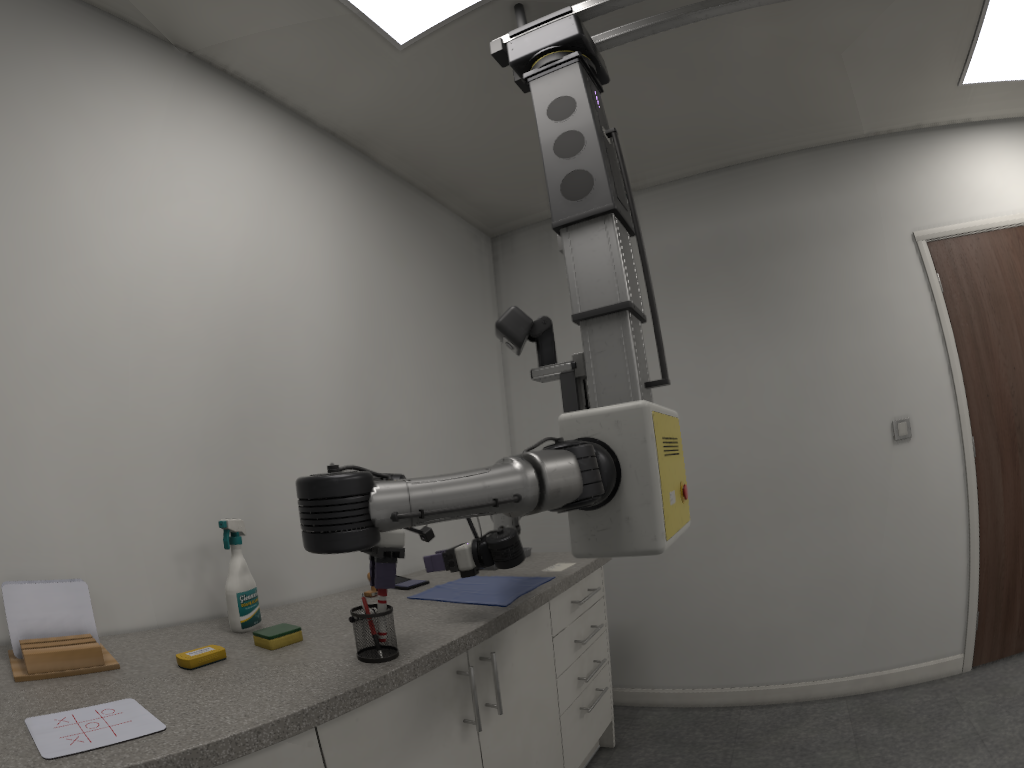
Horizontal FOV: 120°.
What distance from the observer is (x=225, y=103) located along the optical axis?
4.032ft

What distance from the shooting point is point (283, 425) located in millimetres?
1336

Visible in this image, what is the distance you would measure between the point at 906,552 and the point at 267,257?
271.0 centimetres

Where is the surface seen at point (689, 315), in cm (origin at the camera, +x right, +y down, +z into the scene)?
(82.5, -31.8, 215.0)

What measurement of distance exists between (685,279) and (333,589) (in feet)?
6.449

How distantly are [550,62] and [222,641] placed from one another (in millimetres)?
1595

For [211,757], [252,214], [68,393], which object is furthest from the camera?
[252,214]

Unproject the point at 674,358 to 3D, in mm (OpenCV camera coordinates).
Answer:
(750, -118, 2164)

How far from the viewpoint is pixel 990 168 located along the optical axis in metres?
1.396

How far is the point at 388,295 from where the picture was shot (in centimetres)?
187.2

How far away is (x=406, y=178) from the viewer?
207.1cm

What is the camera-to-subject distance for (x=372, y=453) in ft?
5.410

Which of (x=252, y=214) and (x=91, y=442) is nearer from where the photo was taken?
(x=91, y=442)

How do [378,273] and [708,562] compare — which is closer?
[378,273]

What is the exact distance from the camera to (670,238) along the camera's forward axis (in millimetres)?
2231

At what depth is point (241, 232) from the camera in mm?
1281

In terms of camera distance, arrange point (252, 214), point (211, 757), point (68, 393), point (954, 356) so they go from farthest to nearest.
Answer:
point (954, 356) → point (252, 214) → point (68, 393) → point (211, 757)

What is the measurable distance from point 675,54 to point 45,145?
1967 millimetres

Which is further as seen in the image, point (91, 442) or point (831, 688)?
point (831, 688)

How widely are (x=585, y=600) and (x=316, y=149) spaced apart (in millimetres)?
1888

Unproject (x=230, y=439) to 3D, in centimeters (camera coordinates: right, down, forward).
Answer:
(-76.3, 15.0, 116.5)

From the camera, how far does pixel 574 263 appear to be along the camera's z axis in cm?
101.3

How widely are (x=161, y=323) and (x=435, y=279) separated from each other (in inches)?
52.17
